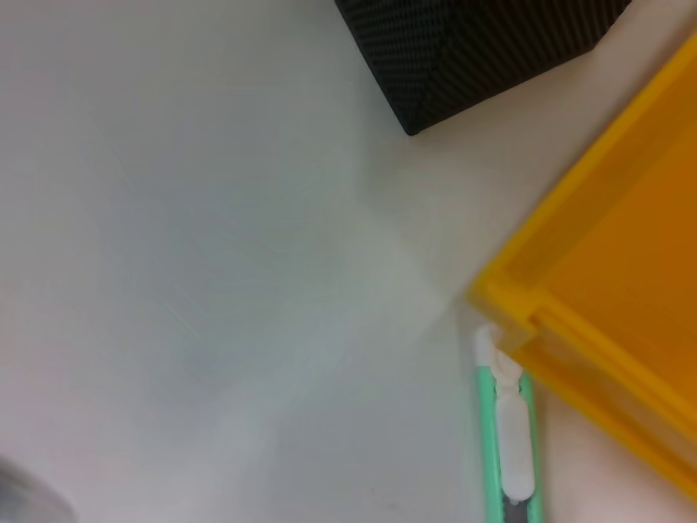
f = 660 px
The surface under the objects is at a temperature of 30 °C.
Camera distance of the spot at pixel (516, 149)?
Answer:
Close to 211 mm.
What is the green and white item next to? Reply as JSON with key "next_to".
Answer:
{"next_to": "plastic tray"}
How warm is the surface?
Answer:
30 °C
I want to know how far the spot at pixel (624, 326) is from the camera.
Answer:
Maybe 200 mm.
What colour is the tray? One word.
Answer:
Yellow
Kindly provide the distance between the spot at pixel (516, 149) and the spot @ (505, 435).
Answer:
Straight line: 89 mm.
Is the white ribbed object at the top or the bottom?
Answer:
The ribbed object is at the top, but it is black, not white.
